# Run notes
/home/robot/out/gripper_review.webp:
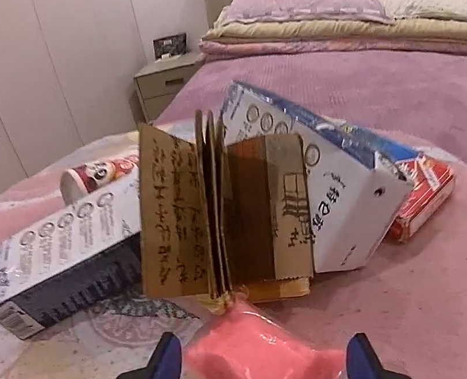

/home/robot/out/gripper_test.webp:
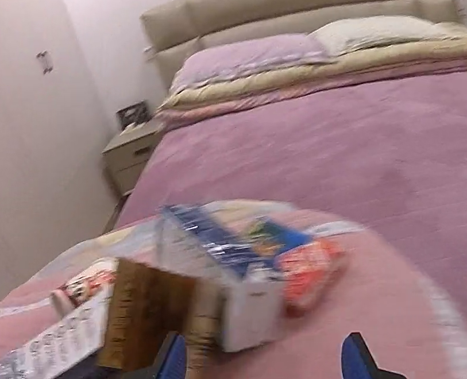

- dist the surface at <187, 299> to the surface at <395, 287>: 15.0 cm
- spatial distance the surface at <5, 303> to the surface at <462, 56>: 182.4 cm
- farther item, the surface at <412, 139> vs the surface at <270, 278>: The surface at <412, 139>
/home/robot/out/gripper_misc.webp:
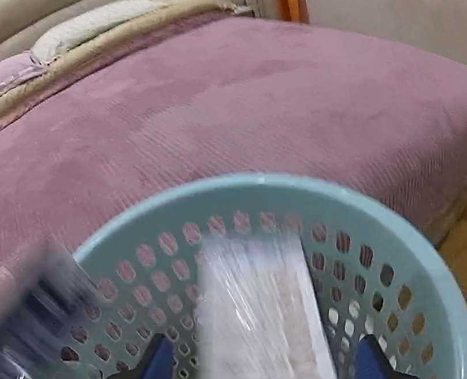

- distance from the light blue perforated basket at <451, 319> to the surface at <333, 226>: 10.8 cm
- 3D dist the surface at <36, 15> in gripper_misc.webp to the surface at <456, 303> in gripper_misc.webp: 224.0 cm
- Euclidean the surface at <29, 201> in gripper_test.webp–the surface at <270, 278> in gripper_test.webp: 156.6 cm
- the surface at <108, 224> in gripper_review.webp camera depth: 18.6 cm
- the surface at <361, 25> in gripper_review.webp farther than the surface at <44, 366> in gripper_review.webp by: 111.3 cm
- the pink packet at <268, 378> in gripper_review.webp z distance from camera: 11.7 cm
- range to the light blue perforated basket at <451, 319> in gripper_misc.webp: 14.4 cm
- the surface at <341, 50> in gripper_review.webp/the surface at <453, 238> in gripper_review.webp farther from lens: The surface at <341, 50> in gripper_review.webp
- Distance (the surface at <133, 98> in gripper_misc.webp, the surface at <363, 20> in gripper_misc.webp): 138.9 cm
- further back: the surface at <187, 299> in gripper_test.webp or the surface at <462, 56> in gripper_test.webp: The surface at <462, 56> in gripper_test.webp
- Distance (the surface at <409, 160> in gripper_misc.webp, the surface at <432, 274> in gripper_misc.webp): 45.2 cm
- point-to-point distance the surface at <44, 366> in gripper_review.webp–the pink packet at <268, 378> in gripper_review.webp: 13.6 cm
